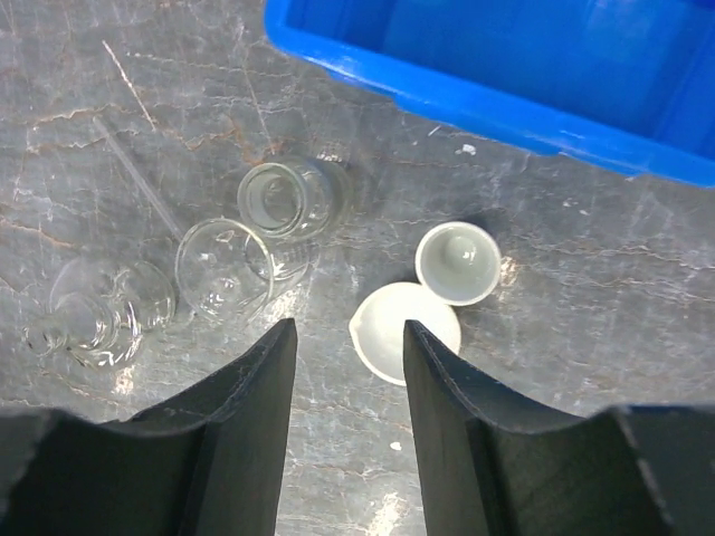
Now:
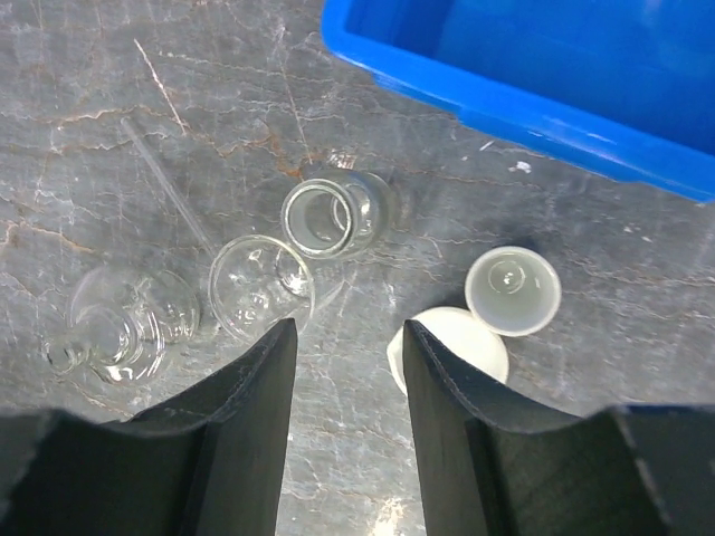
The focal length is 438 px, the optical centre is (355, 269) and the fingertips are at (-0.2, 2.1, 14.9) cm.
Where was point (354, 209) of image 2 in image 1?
[305, 190]
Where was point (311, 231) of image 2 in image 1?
[268, 214]
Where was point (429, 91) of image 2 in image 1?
[371, 80]
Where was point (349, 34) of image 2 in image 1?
[291, 29]
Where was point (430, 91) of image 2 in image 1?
[372, 80]
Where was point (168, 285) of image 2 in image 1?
[144, 275]
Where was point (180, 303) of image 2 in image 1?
[157, 292]
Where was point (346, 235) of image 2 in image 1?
[299, 214]
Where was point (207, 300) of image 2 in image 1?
[180, 287]
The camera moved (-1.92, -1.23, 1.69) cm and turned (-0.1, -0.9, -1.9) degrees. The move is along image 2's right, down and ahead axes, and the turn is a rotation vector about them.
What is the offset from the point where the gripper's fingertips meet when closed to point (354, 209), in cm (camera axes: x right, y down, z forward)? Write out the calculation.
In image 1: (305, 190)
Lens distortion: small
Corrected for the turn = (305, 190) rotated by (0.1, 0.9, 1.9) degrees = (315, 188)
Disparity in x = 315 - 354 = -39 px
Pixels from centre = 315 - 355 = -40 px
Depth = (focal length · move right - pixels from centre · move ahead) / disparity = (438 · (-1.92) - (-40) · 1.69) / (-39) = (-840.96 - (-67.6)) / (-39) = -773.36 / (-39) = 19.8 cm
Right of the camera = (x - centre x) · depth / focal length = (354 - 355) · 19.8 / 438 = 0.0 cm
Down from the camera = (y - centre y) · depth / focal length = (209 - 269) · 19.8 / 438 = -2.7 cm
Offset = (right, down, depth) - fingertips = (0.0, -2.7, 19.8) - (-0.2, 2.1, 14.9) = (0.2, -4.8, 4.9) cm
If I closed now, would that point be between the fingertips? no
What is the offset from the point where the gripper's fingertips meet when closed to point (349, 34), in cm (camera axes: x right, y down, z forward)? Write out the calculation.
In image 1: (291, 29)
Lens distortion: small
Corrected for the turn = (291, 29) rotated by (0.1, 0.9, 1.9) degrees = (306, 27)
Disparity in x = 306 - 349 = -43 px
Pixels from centre = 306 - 355 = -49 px
Depth = (focal length · move right - pixels from centre · move ahead) / disparity = (438 · (-1.92) - (-49) · 1.69) / (-43) = (-840.96 - (-82.81)) / (-43) = -758.15 / (-43) = 17.6 cm
Right of the camera = (x - centre x) · depth / focal length = (349 - 355) · 17.6 / 438 = -0.2 cm
Down from the camera = (y - centre y) · depth / focal length = (34 - 269) · 17.6 / 438 = -9.4 cm
Offset = (right, down, depth) - fingertips = (-0.2, -9.4, 17.6) - (-0.2, 2.1, 14.9) = (0.0, -11.5, 2.7) cm
If I closed now, would that point be between the fingertips? no
